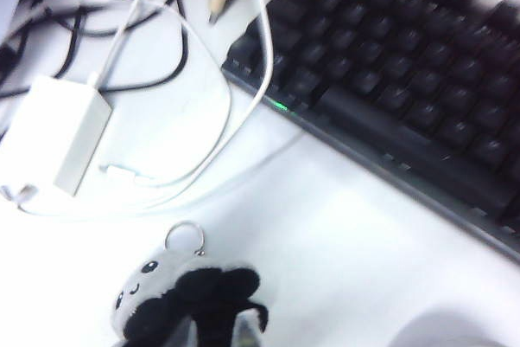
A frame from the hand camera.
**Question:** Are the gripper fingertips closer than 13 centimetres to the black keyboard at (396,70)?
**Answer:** No

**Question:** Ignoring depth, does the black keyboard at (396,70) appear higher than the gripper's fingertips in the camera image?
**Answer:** Yes

